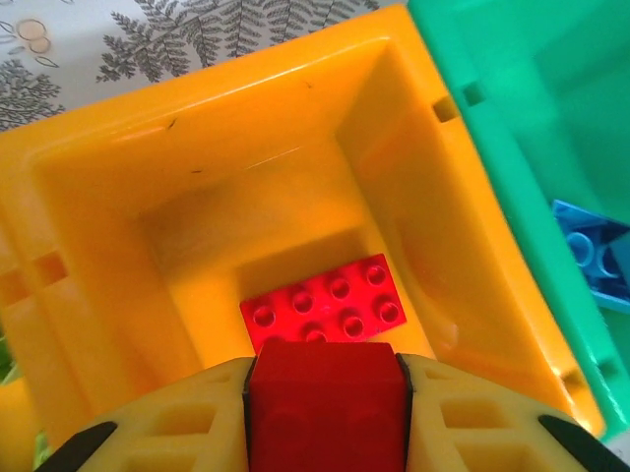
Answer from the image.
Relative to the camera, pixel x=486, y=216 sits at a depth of 11.1 cm.
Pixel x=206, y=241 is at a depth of 16.8 cm.
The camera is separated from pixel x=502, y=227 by 11.1 cm.
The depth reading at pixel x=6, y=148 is 8.9 cm.
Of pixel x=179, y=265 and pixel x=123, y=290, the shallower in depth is pixel x=123, y=290.
